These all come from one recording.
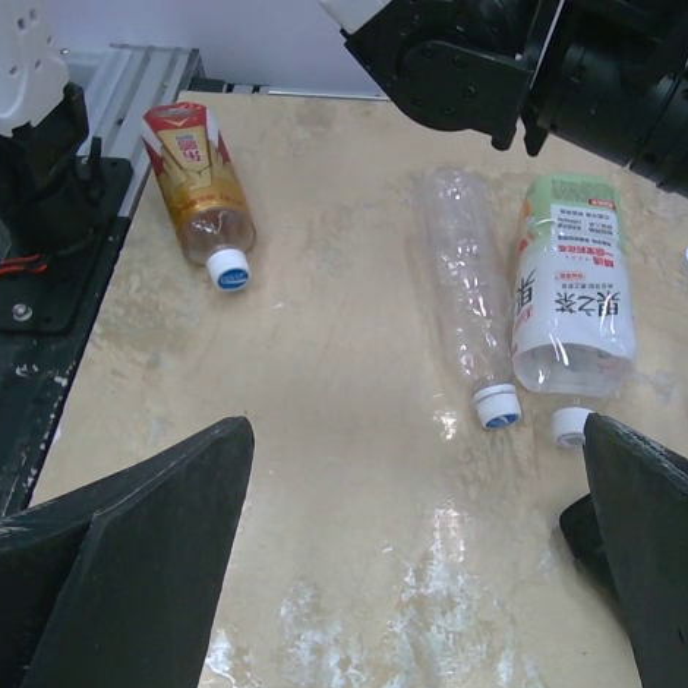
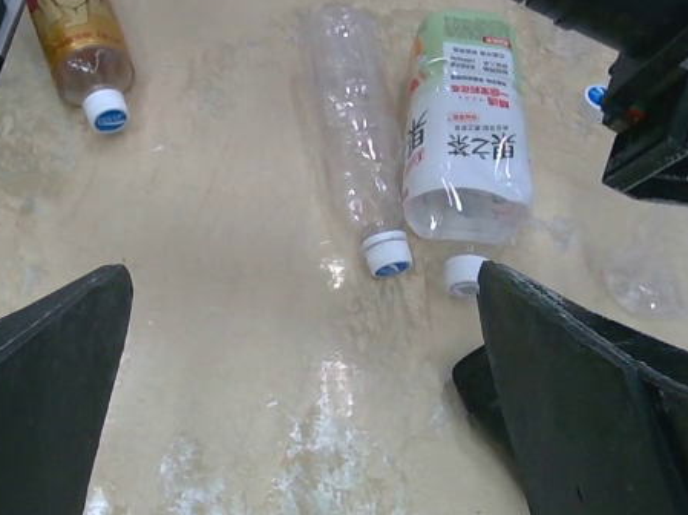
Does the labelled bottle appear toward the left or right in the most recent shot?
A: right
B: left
B
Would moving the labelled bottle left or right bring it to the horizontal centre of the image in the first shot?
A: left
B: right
B
